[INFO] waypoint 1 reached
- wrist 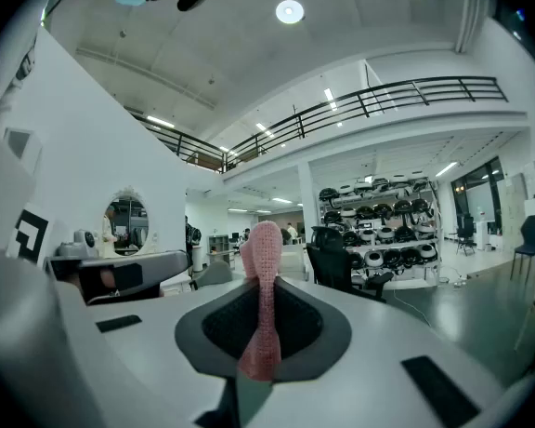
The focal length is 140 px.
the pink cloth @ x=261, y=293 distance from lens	10 cm
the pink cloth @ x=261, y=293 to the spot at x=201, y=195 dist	496 cm
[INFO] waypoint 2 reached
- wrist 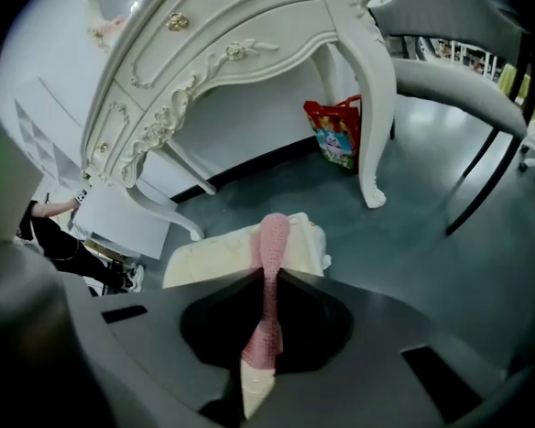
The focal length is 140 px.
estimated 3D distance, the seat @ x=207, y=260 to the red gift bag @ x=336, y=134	57 cm
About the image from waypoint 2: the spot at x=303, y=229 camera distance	14 cm
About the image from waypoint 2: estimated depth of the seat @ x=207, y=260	16 cm
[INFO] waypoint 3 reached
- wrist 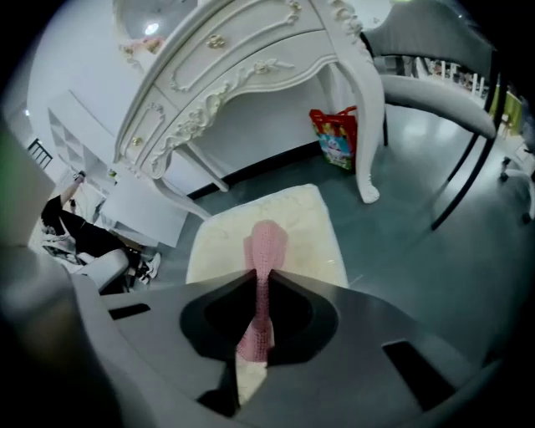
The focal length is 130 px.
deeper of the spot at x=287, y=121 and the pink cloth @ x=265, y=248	The spot at x=287, y=121
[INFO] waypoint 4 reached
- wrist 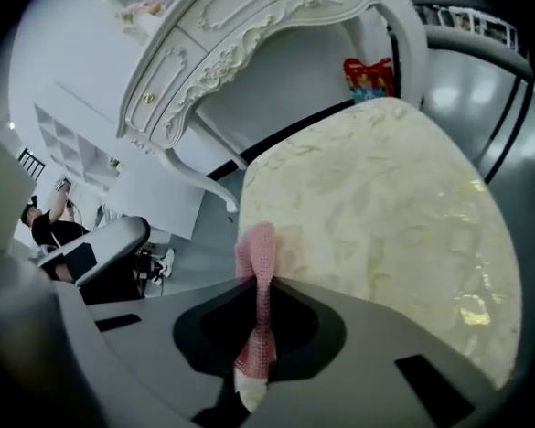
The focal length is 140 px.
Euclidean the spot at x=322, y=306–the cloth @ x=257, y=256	6 cm
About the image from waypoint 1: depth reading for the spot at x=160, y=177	135 cm
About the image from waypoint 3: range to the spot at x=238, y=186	104 cm
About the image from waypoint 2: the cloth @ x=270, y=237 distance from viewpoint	11 cm
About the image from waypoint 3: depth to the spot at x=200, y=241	22 cm
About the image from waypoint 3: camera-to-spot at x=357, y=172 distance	41 cm
